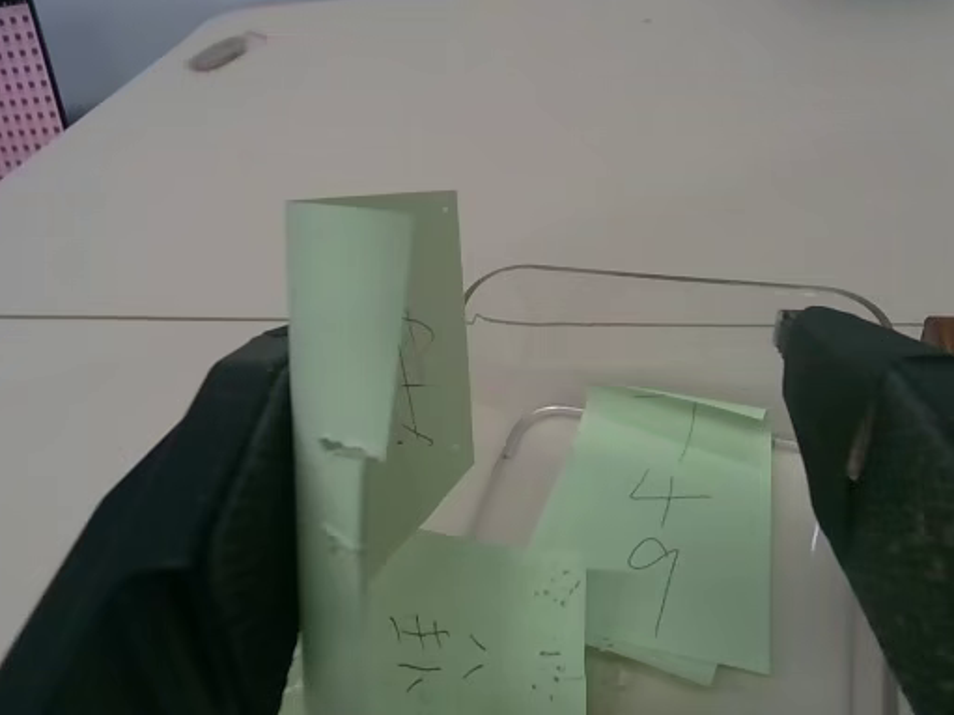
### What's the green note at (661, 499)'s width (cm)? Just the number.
6

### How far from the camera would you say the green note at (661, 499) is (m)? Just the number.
0.20

